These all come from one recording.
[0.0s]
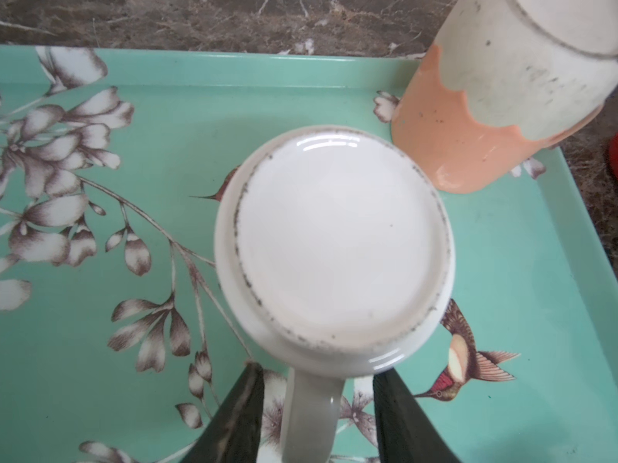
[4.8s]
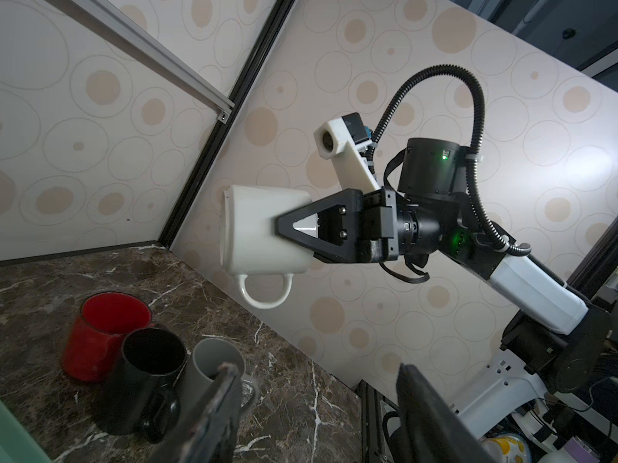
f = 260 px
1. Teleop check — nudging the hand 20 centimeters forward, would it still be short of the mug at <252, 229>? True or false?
False
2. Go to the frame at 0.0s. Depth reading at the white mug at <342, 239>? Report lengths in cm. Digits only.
7.5
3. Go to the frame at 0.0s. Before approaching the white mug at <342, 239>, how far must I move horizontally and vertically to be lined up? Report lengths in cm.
right by 0.8 and up by 5.2
